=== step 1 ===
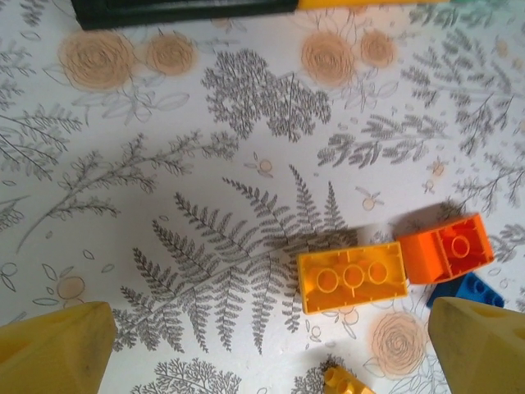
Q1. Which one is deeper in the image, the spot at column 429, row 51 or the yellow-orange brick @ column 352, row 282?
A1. The spot at column 429, row 51.

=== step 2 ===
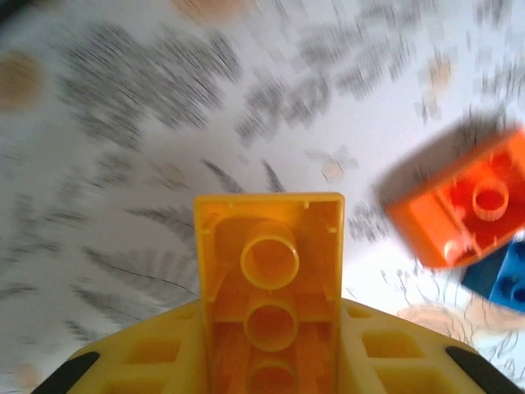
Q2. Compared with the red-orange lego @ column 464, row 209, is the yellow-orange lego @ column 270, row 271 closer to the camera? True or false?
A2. True.

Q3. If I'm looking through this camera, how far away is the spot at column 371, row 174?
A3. 144mm.

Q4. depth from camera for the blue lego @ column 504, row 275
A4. 125mm.

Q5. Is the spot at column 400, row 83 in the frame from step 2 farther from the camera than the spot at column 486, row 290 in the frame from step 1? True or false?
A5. False.

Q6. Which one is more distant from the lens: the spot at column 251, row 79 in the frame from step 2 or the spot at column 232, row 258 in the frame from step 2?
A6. The spot at column 251, row 79 in the frame from step 2.

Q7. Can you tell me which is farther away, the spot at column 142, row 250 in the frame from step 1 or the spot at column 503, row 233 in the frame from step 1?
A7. The spot at column 503, row 233 in the frame from step 1.

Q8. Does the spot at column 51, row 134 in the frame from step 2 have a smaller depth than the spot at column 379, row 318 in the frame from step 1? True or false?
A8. True.

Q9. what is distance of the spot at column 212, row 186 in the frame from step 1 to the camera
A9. 190mm.

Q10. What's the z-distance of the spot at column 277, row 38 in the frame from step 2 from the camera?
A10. 144mm.

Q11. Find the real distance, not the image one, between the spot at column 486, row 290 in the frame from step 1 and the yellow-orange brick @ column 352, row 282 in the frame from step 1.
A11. 91mm.

